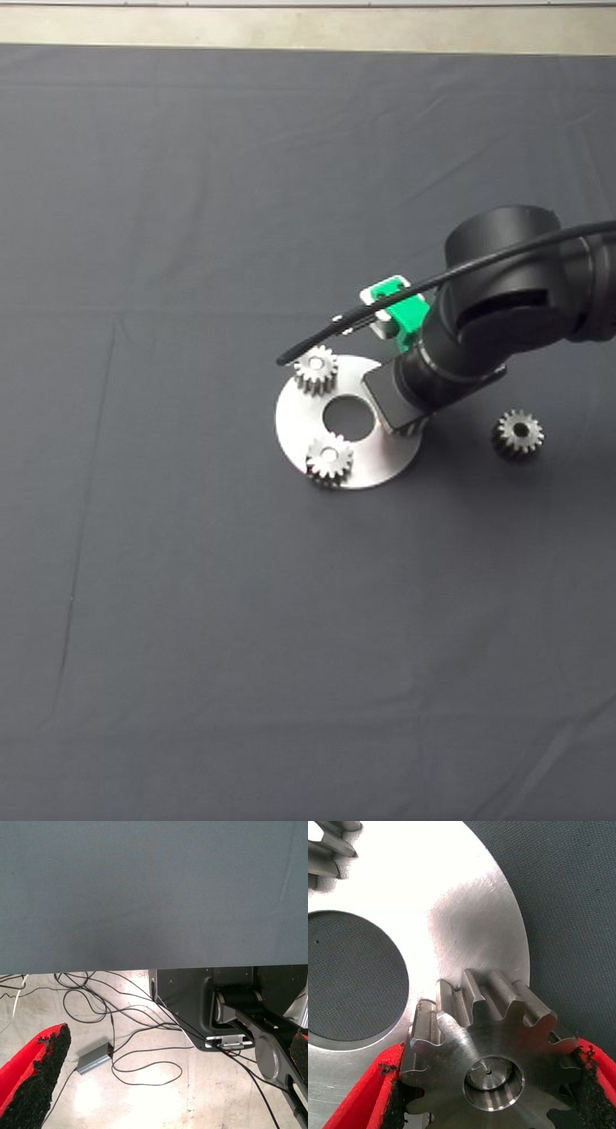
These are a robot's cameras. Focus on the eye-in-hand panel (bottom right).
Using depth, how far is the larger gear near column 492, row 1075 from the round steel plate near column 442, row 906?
The distance is about 55mm.
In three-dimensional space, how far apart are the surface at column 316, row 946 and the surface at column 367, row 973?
Estimated: 20mm.
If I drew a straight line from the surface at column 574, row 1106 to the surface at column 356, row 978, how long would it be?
roughly 83mm
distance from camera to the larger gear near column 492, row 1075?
Its depth is about 81mm.
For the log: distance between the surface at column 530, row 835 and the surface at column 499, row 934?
Close to 36mm.
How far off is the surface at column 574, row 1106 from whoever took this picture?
Around 84mm.
